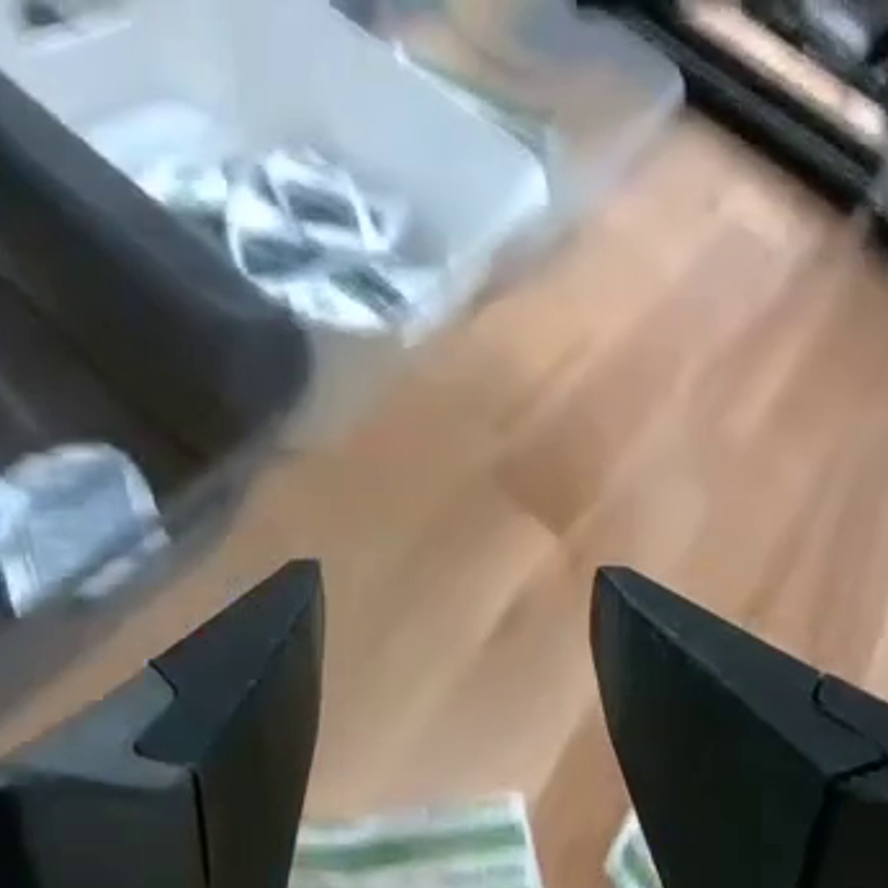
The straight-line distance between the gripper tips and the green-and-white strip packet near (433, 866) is 168 millimeters.
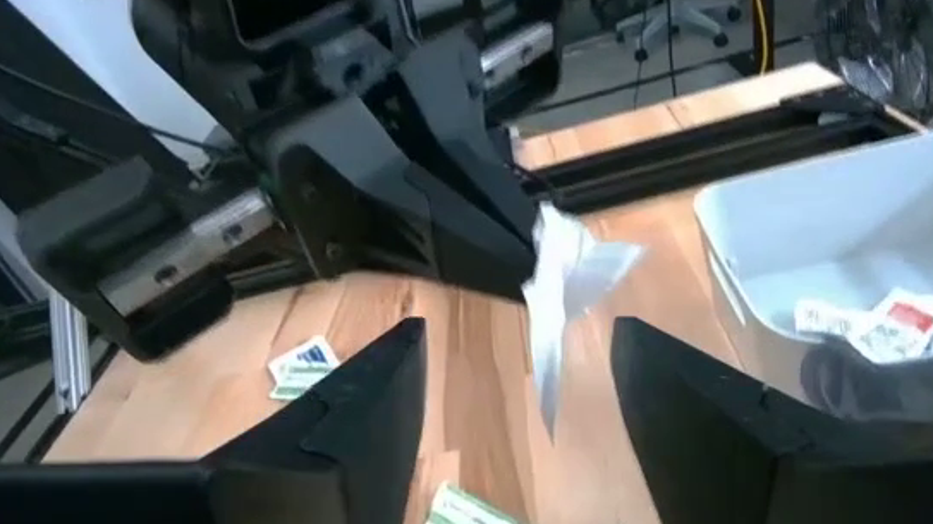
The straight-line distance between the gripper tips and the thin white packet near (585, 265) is 32 millimeters.
